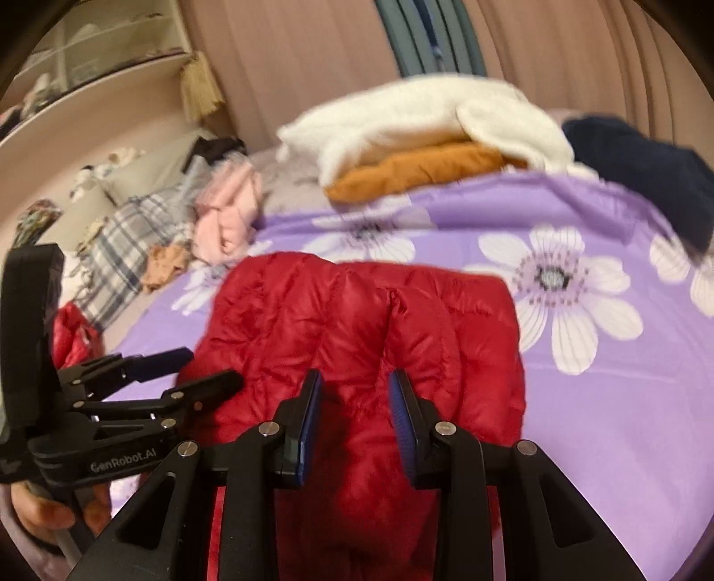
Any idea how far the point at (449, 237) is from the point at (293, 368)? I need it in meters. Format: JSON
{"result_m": 0.257}
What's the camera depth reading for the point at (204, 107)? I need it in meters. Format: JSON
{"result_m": 0.779}
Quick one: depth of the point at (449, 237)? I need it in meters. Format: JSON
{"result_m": 0.318}
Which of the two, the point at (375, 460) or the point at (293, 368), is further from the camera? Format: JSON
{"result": "point at (293, 368)"}
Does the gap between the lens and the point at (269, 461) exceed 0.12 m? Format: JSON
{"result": false}
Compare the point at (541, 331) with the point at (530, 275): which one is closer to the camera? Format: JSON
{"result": "point at (541, 331)"}
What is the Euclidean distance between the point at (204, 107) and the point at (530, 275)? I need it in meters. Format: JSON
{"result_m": 1.216}
